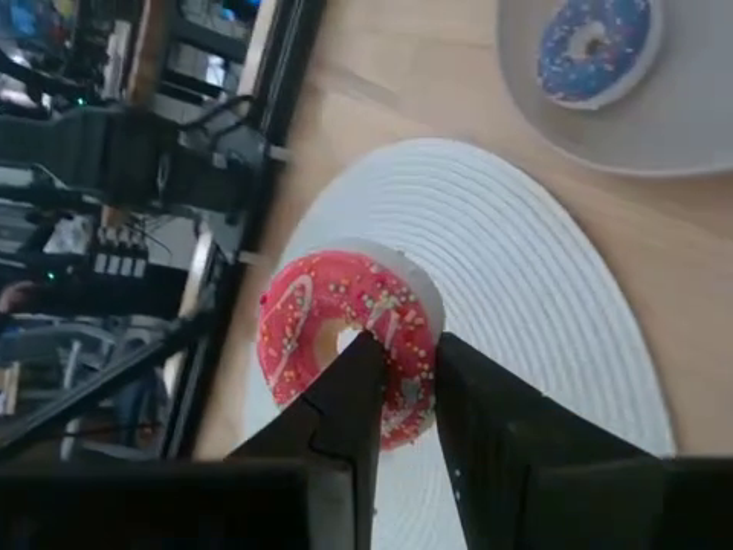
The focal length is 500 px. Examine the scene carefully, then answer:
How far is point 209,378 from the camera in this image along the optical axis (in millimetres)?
556

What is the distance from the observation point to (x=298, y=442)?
61 millimetres

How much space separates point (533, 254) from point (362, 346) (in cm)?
14.5

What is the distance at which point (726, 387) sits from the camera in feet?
0.503

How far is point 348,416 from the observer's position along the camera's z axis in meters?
0.068

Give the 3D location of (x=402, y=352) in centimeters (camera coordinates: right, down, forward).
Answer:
(0.7, 1.6, 10.3)

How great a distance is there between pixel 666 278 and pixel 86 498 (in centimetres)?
18.7

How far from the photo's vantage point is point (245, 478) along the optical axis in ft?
0.112

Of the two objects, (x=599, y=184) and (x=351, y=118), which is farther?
(x=351, y=118)

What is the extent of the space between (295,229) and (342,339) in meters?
0.320

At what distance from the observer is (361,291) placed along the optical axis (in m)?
0.106

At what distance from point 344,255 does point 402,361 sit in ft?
0.085

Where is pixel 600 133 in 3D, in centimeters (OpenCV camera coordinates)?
(9.2, -5.5, 19.1)

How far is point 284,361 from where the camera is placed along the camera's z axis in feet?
0.383

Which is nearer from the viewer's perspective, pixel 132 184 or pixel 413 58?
pixel 413 58

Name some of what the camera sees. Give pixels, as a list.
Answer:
- small red-pink donut [341,344]

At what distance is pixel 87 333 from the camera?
10.488ft

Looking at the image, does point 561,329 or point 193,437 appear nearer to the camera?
point 561,329
